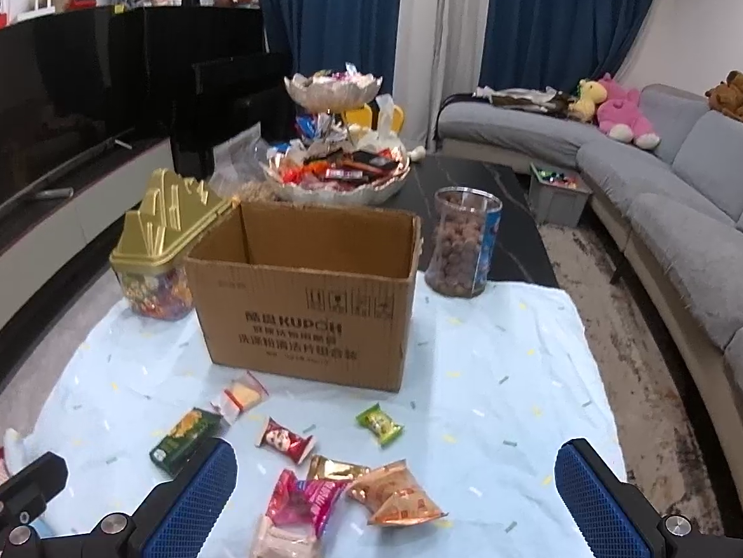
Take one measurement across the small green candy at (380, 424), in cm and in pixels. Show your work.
True size: about 4.3 cm
Opposite edges: (365, 410), (395, 439)
Size in pixels = sqrt((395 - 365)^2 + (439 - 410)^2) = 42 px
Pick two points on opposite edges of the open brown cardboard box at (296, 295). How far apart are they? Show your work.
True size: about 20.6 cm
Opposite edges: (285, 376), (309, 206)
Size in pixels = sqrt((309 - 285)^2 + (376 - 206)^2) = 172 px
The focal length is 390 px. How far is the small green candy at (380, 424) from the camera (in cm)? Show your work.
Distance from the camera = focal length * true size / size in pixels = 390 * 4.3 / 42 = 39.9 cm
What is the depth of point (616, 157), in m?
1.47
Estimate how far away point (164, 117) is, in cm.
148.8
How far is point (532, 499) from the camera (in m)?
0.34
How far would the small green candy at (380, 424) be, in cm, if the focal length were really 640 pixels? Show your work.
Distance from the camera = focal length * true size / size in pixels = 640 * 4.3 / 42 = 65.5 cm
